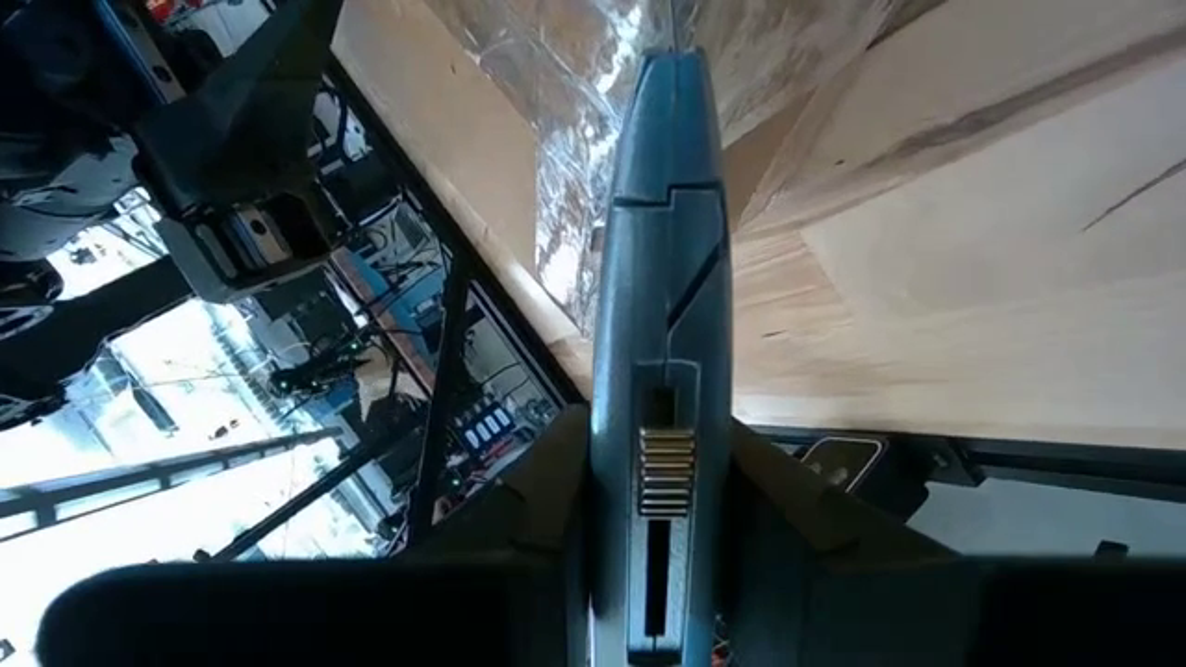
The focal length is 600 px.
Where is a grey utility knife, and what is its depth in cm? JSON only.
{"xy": [653, 278], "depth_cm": 7.5}
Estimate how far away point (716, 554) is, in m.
0.08
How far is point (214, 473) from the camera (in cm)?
347.4
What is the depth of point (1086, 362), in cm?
16.4
